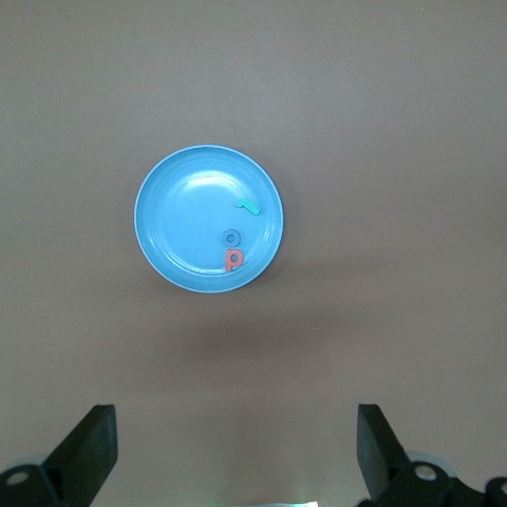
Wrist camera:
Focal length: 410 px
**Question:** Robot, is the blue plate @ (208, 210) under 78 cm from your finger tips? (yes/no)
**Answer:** yes

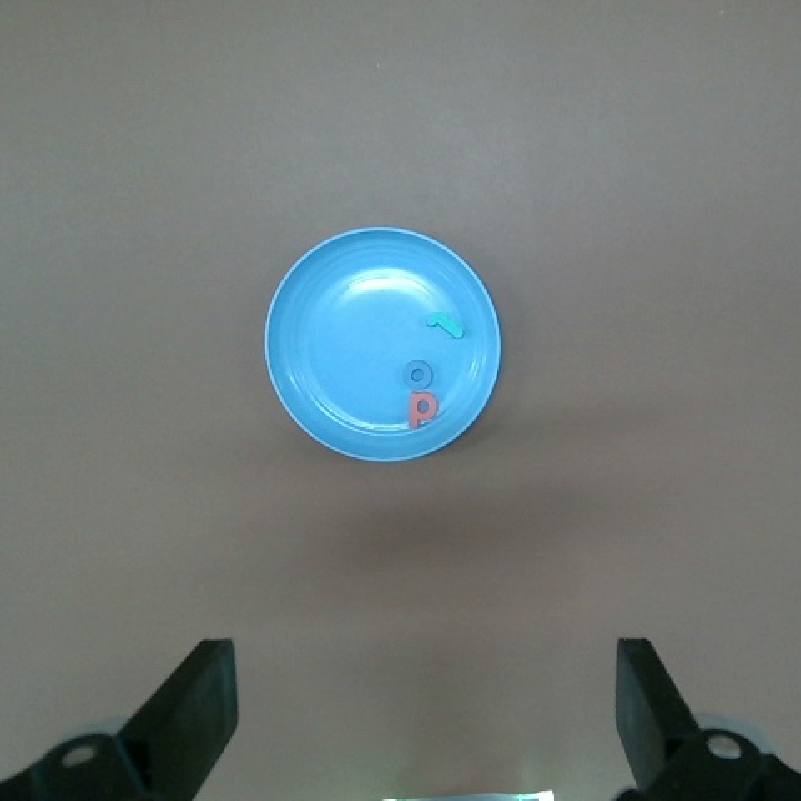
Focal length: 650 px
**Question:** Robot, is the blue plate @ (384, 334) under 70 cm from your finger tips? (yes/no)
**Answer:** yes

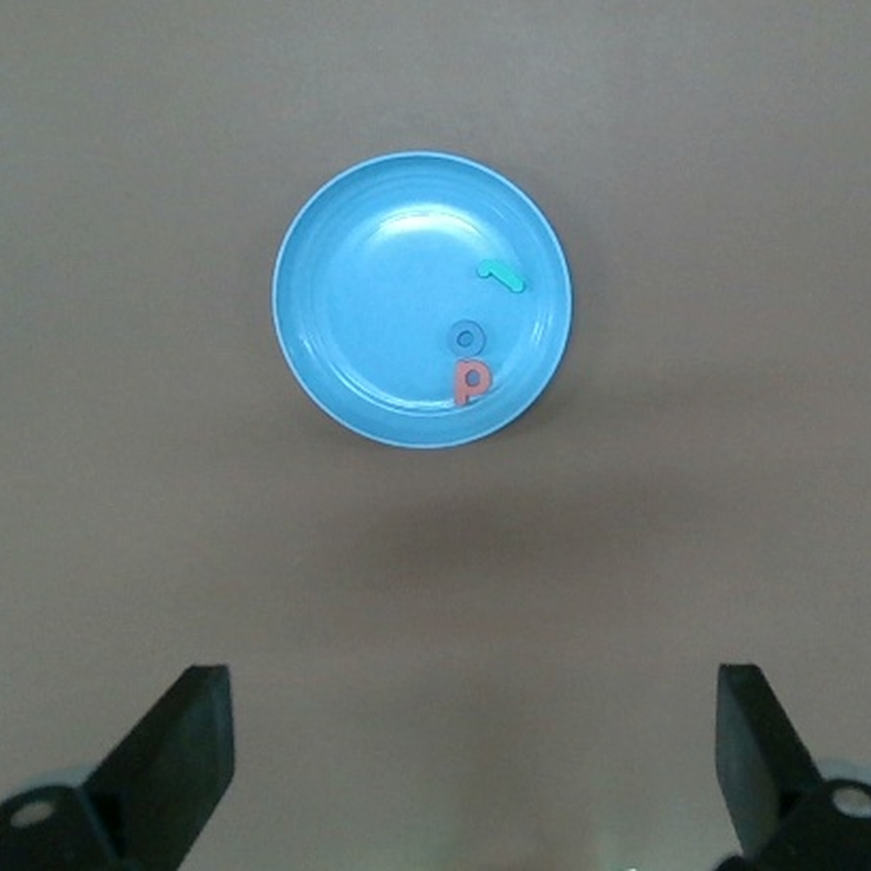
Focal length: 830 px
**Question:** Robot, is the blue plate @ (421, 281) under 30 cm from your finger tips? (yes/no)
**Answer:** no

